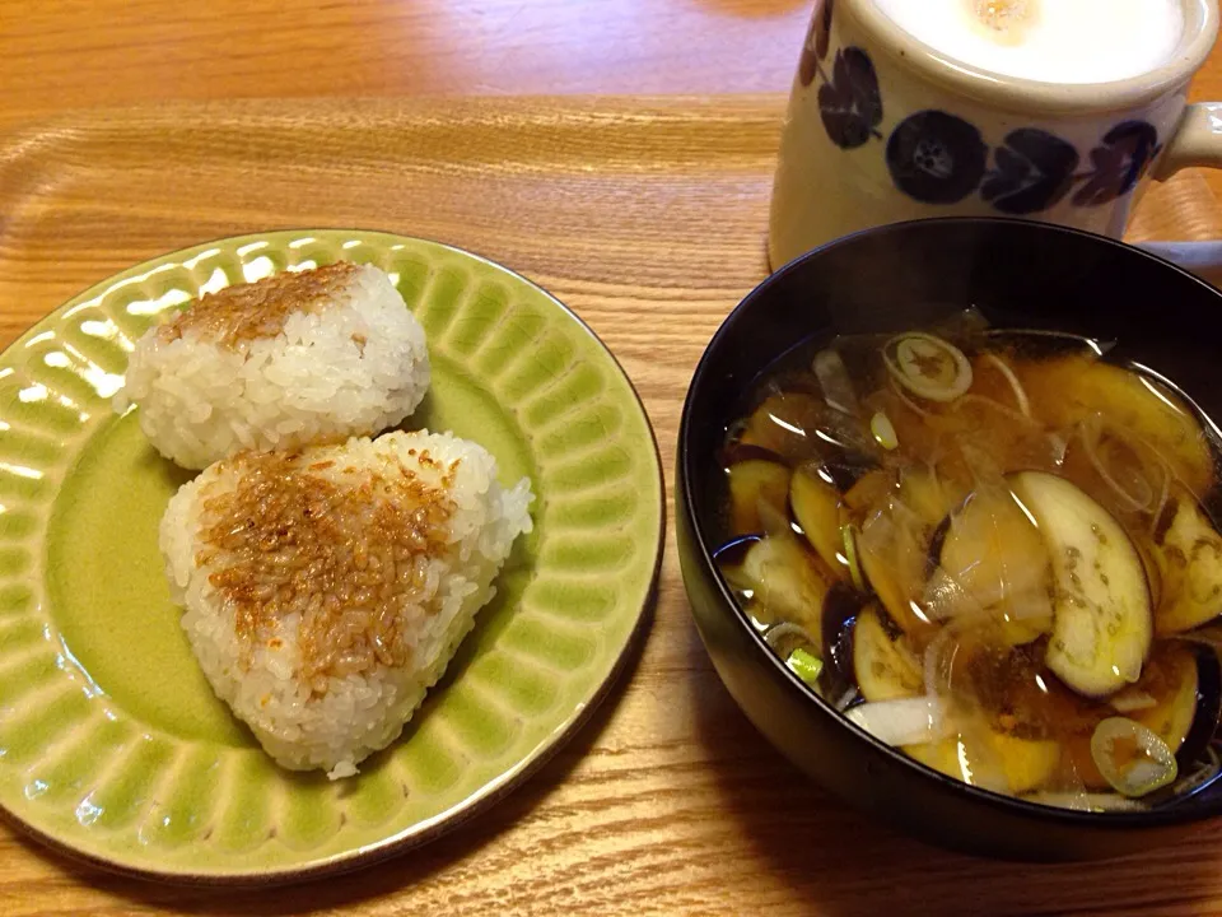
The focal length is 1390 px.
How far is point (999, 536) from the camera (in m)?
0.267
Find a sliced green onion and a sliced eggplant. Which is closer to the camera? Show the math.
Sliced green onion: at (928, 366), depth ≈ 29.7 cm
Sliced eggplant: at (1088, 586), depth ≈ 25.9 cm
Depths: 25.9 < 29.7
Closer to the camera: sliced eggplant
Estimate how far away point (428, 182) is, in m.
0.390
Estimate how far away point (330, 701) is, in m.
0.264
